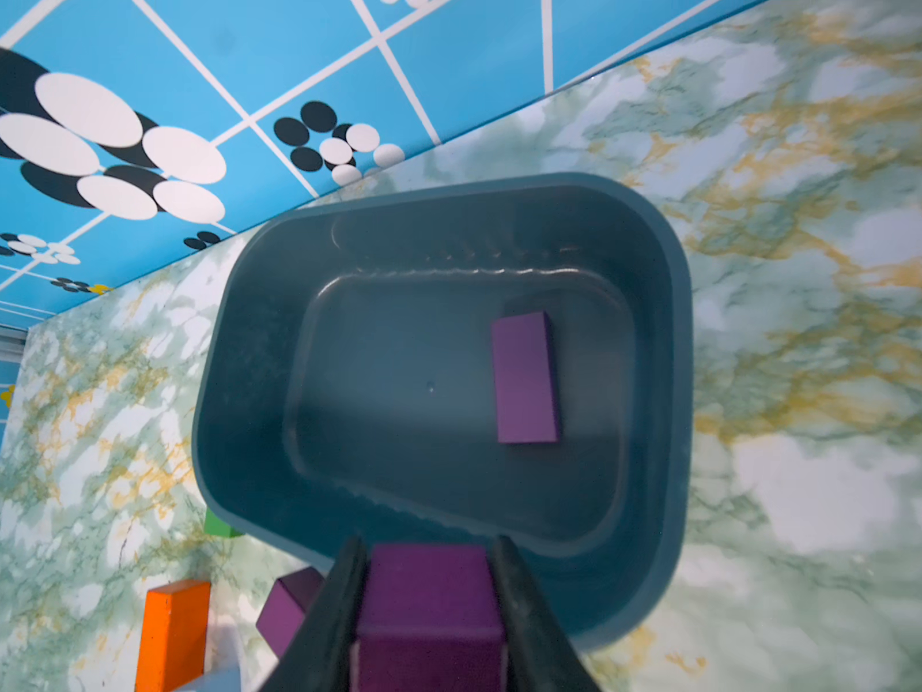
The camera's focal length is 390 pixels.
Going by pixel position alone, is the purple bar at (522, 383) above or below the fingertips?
above
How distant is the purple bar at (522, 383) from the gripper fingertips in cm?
11.3
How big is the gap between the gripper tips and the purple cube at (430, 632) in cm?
2.6
